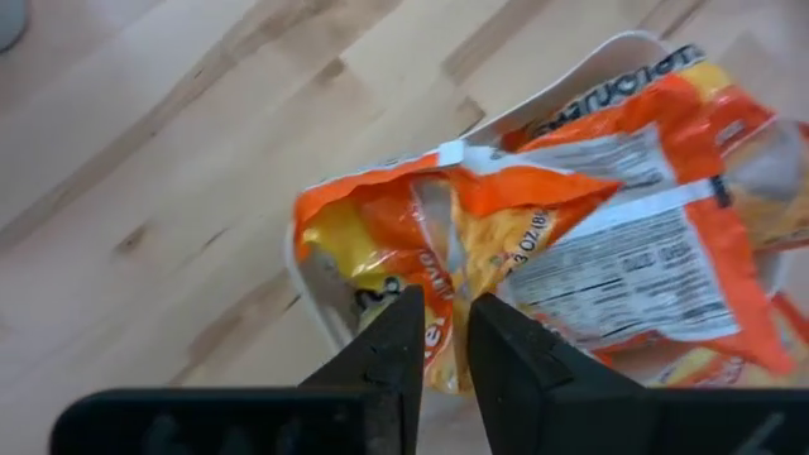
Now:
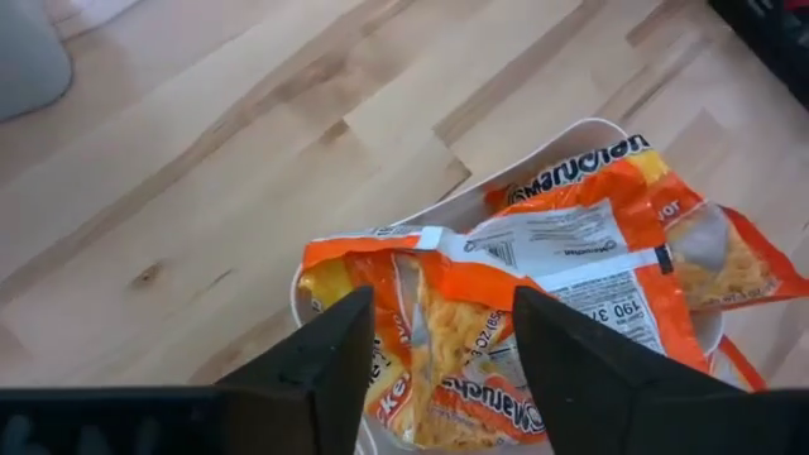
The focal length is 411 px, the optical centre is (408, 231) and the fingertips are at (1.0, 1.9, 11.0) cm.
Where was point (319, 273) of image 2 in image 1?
[324, 223]
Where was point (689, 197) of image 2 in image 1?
[754, 115]
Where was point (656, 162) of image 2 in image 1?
[714, 73]
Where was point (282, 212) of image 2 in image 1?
[275, 164]
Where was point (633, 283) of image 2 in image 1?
[683, 222]
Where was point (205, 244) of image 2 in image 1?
[192, 203]
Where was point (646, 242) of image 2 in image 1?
[699, 172]
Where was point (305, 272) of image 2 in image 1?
[304, 226]
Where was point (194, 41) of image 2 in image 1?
out of view
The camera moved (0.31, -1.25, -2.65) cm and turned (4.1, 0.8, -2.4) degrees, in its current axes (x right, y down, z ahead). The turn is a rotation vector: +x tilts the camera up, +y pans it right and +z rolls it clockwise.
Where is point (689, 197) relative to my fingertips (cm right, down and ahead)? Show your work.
In image 1: (754, 115)
Lens distortion: small
With the camera's turn undone = (754, 115) rotated by (-4.1, -0.8, 2.4) degrees = (743, 161)
Shift in x = 743 - 689 = 54 px
Pixels from centre = 743 - 408 = 335 px
Depth = (focal length * move right - pixels from centre * move ahead) / shift = (411 * 0.31 - 335 * (-2.65)) / 54 = (127.41 - (-887.75)) / 54 = 1015.16 / 54 = 18.8 cm
Right of the camera ~ 13.0 cm
Down from the camera ~ -1.6 cm
Offset = (right, down, depth) - fingertips = (13.0, -1.6, 18.8) - (1.0, 1.9, 11.0) = (12.0, -3.5, 7.8) cm
Would the fingertips close on that exact spot? no
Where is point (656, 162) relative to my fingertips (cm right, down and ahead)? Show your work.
In image 1: (714, 73)
Lens distortion: small
With the camera's turn undone = (714, 73) rotated by (-4.1, -0.8, 2.4) degrees = (704, 120)
Shift in x = 704 - 656 = 48 px
Pixels from centre = 704 - 408 = 296 px
Depth = (focal length * move right - pixels from centre * move ahead) / shift = (411 * 0.31 - 296 * (-2.65)) / 48 = (127.41 - (-784.4)) / 48 = 911.81 / 48 = 19.0 cm
Right of the camera = (x - centre x) * depth / focal length = (656 - 408) * 19.0 / 411 = 11.5 cm
Down from the camera = (y - centre y) * depth / focal length = (162 - 231) * 19.0 / 411 = -3.2 cm
Offset = (right, down, depth) - fingertips = (11.5, -3.2, 19.0) - (1.0, 1.9, 11.0) = (10.5, -5.1, 8.0) cm
Would the fingertips close on that exact spot? no
